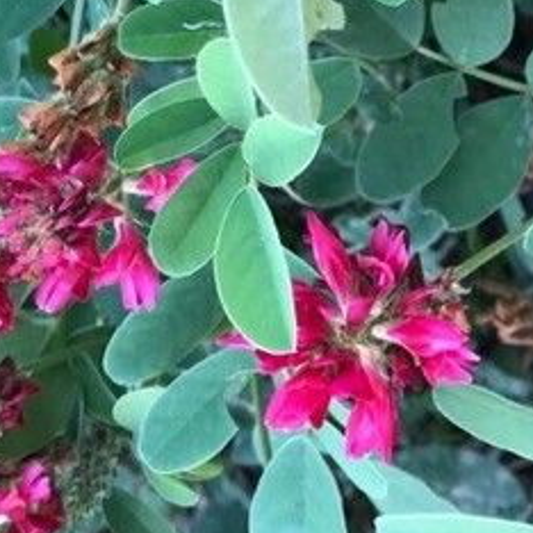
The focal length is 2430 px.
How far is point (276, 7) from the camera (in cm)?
32.7
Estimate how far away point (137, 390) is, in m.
0.42
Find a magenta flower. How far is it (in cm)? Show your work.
Position in the image: (365, 340)
Endpoints: (315, 427), (406, 240)
Size in the image = √((406 − 315)² + (427 − 240)²) = 208 px
Real size ≈ 3.3 cm
Distance from the camera = focal length × real size / size in the image = 2430 × 3.3 / 208 = 38.6 cm
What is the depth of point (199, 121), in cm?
38.8
